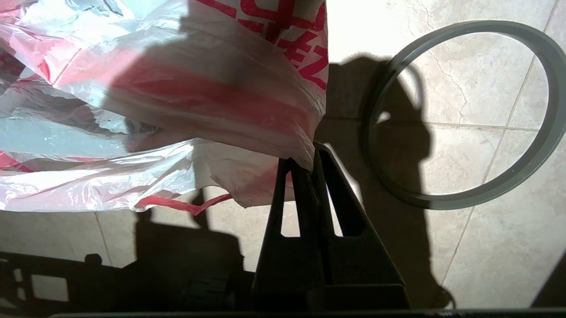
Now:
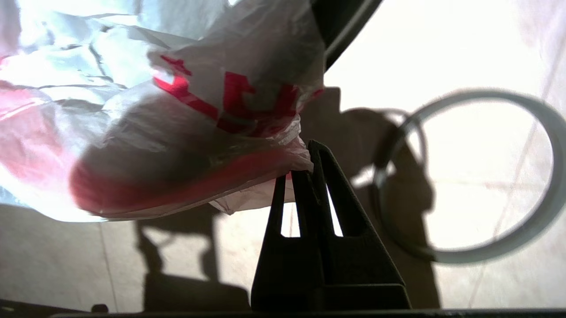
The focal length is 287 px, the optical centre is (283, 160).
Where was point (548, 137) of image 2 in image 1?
[545, 74]
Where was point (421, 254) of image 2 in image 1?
[412, 201]
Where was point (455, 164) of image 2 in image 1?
[447, 105]
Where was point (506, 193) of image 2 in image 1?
[498, 137]
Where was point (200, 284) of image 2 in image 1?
[190, 231]
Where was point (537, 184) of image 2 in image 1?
[530, 128]
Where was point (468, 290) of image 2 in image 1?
[455, 236]
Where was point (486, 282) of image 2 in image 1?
[473, 227]
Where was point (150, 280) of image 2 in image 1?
[140, 228]
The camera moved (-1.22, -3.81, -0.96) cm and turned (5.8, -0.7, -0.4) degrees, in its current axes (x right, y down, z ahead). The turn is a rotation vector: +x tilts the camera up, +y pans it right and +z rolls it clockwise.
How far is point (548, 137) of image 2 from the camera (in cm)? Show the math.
Same point in image 1: (545, 74)
Lens distortion: small
Corrected for the turn = (545, 74) rotated by (-5.8, 0.7, 0.4) degrees = (545, 106)
Shift in y = 106 − 137 = -31 px
Pixels from centre = 106 − 160 = -54 px
Depth = (focal length × move down − pixels from centre × move ahead) / shift = (287 × (-3.81) − (-54) × (-0.96)) / (-31) = (-1093.47 − 51.84) / (-31) = -1145.31 / (-31) = 36.9 cm
